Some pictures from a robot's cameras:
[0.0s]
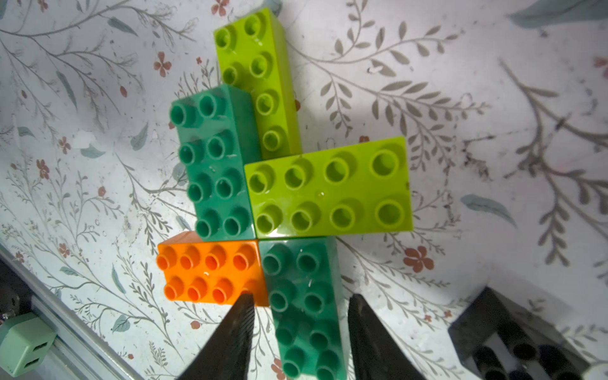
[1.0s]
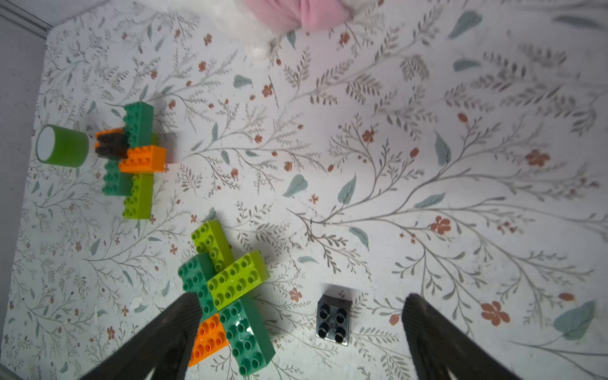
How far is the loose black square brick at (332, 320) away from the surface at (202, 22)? 17.2 in
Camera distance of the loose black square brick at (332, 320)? 8.2 in
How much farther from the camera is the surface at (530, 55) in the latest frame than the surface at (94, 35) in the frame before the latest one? 1.4 in
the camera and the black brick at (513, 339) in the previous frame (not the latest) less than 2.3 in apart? nope
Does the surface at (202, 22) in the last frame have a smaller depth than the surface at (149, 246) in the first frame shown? nope
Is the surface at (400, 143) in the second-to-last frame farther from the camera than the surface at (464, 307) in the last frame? nope
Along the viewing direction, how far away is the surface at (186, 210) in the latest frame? 12.3 in
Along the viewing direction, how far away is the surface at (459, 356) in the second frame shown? 2.5 in
